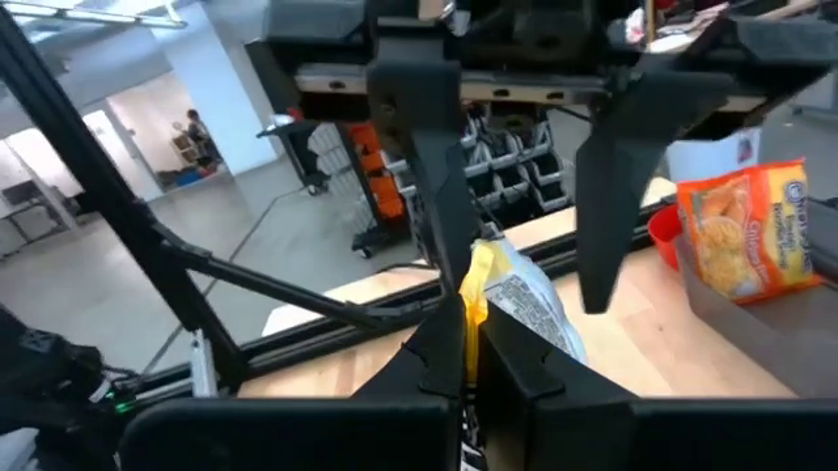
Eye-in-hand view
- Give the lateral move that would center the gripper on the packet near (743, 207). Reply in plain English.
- Probably 29.9 cm right.
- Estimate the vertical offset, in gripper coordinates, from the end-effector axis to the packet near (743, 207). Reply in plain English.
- Go 5.8 cm down.
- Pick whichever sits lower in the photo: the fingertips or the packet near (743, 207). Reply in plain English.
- In the photo, the fingertips appear lower than the packet near (743, 207).
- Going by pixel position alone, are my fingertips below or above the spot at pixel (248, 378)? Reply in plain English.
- The fingertips appear above the spot at pixel (248, 378) in the image.
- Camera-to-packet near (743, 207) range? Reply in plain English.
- Around 40.4 cm.
